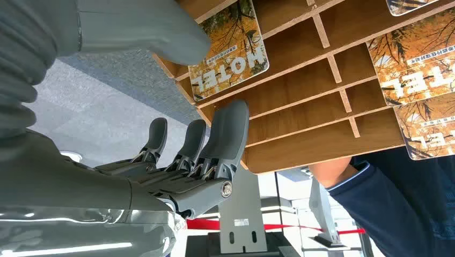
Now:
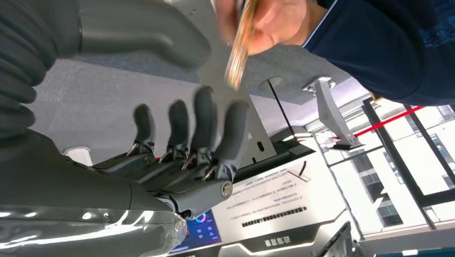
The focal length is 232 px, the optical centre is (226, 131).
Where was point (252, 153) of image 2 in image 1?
[245, 241]
